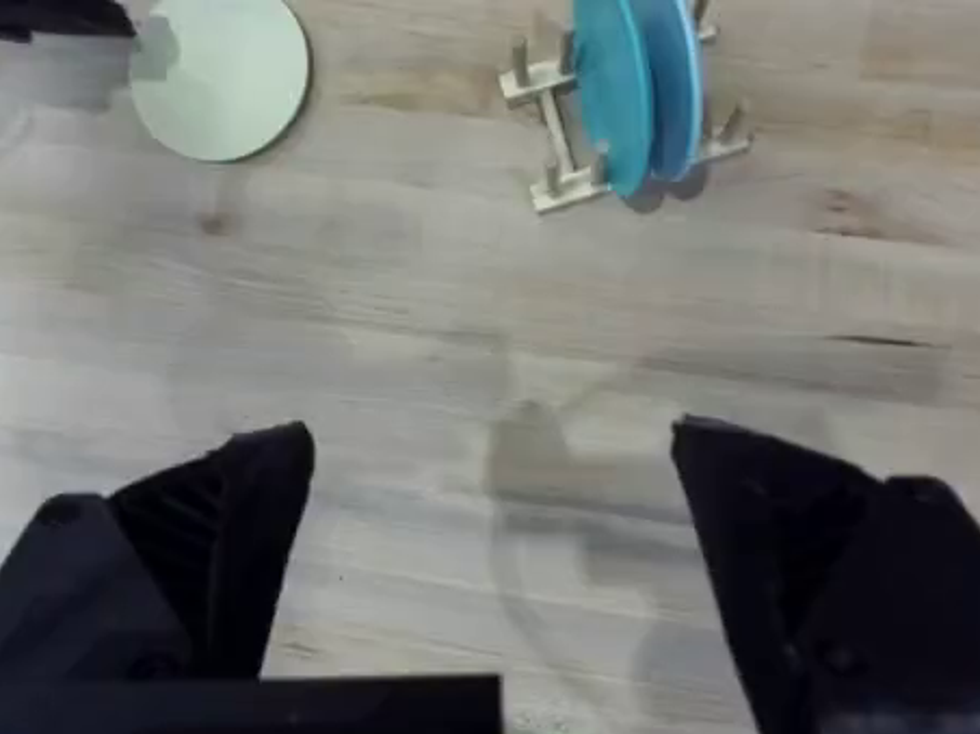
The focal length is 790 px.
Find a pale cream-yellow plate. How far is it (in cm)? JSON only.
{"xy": [221, 76], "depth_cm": 49.2}
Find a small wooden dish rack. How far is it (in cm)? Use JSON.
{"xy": [554, 135], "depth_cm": 46.6}
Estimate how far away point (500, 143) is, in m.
0.478
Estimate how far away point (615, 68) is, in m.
0.392
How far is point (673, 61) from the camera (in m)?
0.361
